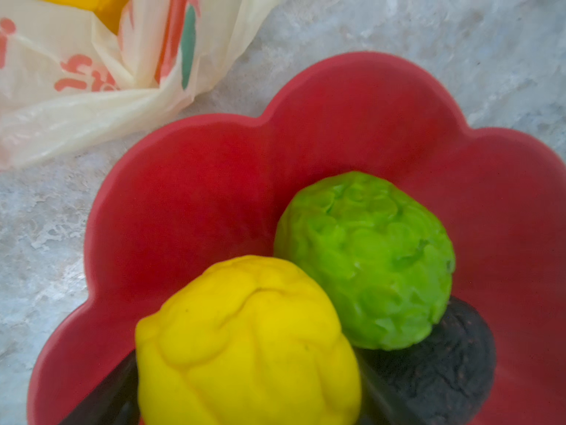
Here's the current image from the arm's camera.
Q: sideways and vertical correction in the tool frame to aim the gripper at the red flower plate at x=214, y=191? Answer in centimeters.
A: left by 1.6 cm, up by 4.9 cm
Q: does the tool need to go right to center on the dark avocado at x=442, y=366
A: yes
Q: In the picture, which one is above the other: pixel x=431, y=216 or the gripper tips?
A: pixel x=431, y=216
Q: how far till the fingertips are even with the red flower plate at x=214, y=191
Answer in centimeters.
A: about 4.4 cm
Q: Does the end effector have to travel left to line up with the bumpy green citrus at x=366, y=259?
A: no
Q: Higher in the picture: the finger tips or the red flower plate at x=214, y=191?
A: the red flower plate at x=214, y=191
